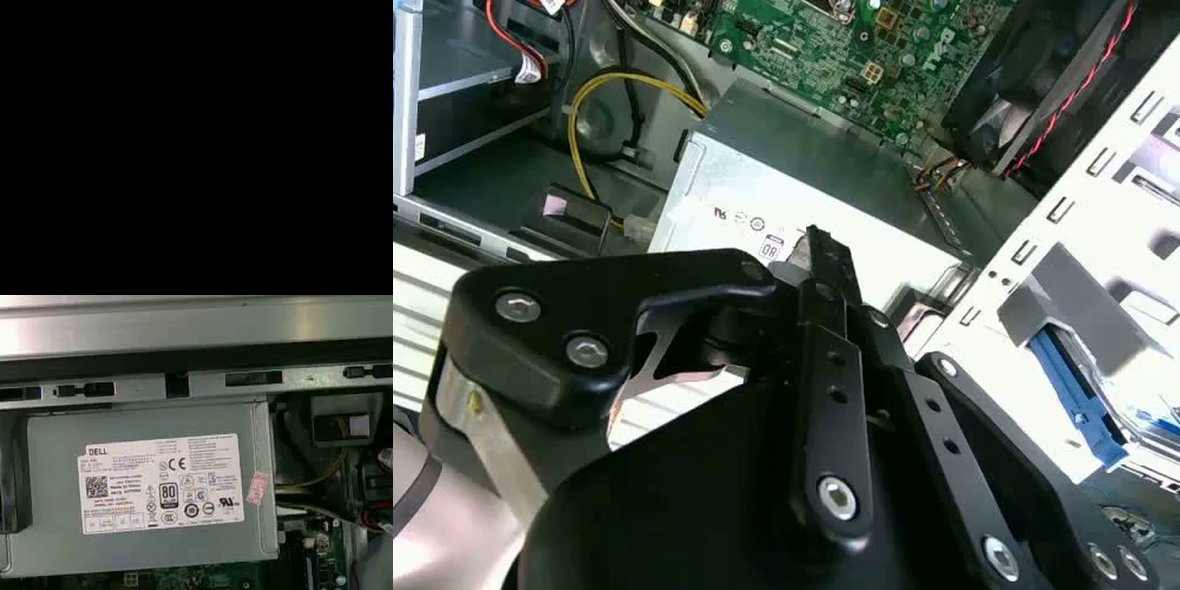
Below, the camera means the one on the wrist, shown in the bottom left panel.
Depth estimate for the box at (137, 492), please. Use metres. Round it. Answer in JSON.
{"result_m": 0.22}
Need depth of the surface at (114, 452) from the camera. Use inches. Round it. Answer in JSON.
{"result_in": 9}
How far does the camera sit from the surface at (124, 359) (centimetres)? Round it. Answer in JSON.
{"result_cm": 21}
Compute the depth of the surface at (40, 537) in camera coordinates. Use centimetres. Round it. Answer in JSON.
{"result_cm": 22}
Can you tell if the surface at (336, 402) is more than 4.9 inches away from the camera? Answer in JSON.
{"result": true}
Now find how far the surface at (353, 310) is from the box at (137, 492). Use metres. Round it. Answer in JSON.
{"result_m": 0.27}
